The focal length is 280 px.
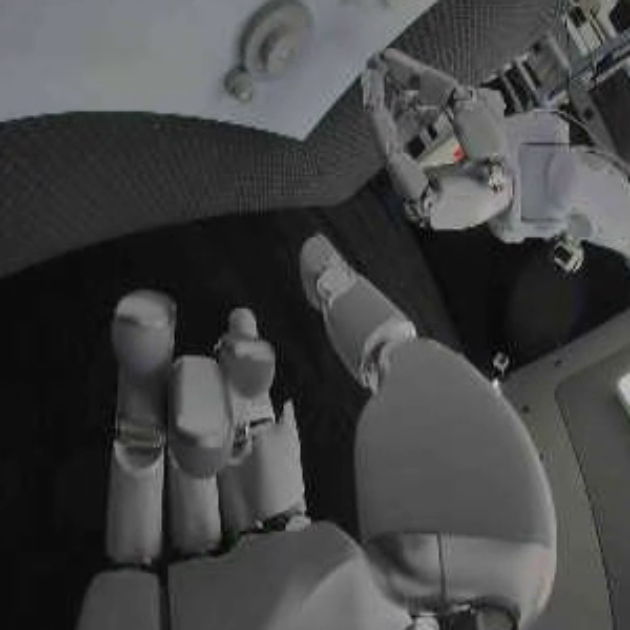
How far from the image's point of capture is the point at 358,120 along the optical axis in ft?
1.336

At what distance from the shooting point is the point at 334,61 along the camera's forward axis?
0.830 ft

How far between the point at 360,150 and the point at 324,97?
0.236 meters

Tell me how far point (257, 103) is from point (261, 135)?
2.14 inches

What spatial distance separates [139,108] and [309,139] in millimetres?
257

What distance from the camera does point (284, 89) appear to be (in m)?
0.250

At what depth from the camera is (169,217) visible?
30.2 centimetres

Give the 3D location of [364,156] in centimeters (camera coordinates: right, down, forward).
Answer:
(10.3, -27.0, 56.4)

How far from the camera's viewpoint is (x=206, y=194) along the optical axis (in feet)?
1.060

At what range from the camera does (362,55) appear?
0.265 meters

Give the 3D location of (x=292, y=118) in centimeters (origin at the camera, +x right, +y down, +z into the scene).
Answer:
(-2.5, -18.4, 30.3)

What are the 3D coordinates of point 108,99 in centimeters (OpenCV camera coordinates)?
(-13.0, -11.6, 13.5)

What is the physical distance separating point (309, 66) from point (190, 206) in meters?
0.187

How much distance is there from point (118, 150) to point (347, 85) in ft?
0.832

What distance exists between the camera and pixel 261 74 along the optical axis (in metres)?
0.198

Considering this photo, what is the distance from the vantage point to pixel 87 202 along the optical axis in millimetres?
187

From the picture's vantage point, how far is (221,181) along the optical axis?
1.060 ft
